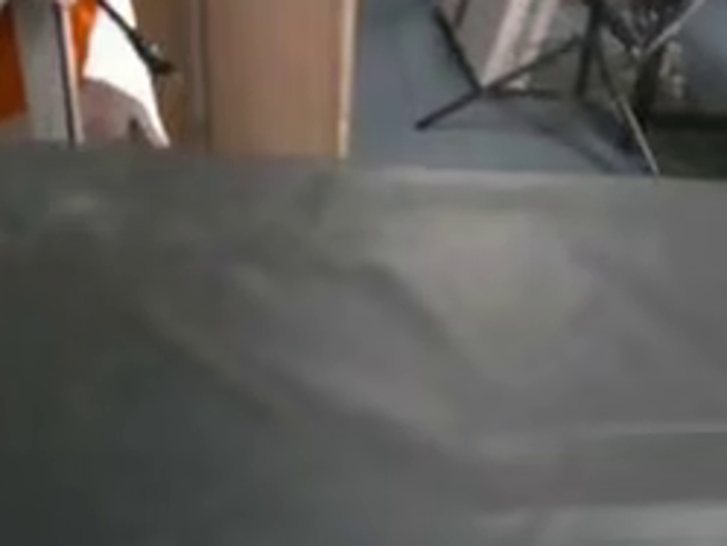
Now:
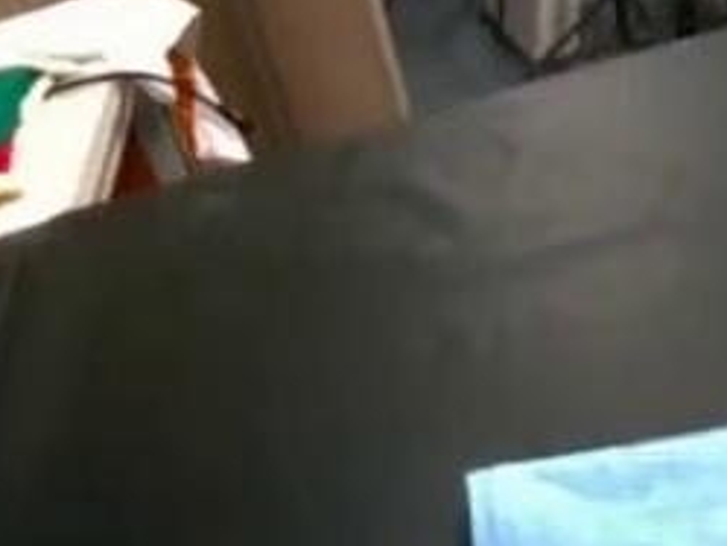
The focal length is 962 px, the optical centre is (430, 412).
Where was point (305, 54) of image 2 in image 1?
out of view
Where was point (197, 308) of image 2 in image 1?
out of view
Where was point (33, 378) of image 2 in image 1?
out of view
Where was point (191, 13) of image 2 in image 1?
out of view
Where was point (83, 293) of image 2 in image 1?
out of view
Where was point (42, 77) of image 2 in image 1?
out of view
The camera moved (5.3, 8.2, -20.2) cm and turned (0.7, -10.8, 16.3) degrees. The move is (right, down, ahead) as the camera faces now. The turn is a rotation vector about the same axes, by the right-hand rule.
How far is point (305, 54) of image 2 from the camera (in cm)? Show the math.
Same point in image 1: out of view, so can't triangulate
Depth by eye ≈ 170.7 cm
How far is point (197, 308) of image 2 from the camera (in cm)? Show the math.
Same point in image 1: out of view, so can't triangulate
Depth by eye ≈ 48.9 cm
